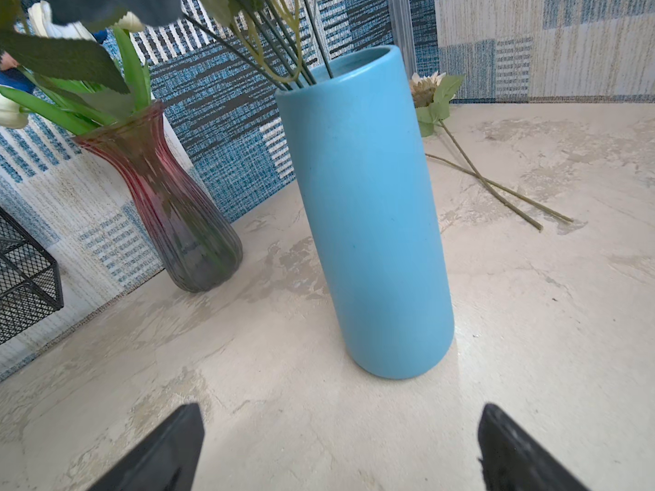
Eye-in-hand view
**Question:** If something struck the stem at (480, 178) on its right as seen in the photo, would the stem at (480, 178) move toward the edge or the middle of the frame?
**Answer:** The middle.

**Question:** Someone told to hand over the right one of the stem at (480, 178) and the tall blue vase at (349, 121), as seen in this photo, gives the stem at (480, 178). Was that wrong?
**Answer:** No.

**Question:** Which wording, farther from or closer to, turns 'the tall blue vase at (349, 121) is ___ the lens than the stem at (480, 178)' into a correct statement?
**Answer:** Closer to.

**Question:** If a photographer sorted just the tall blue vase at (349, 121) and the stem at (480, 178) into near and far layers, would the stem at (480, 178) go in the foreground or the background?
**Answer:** The background.

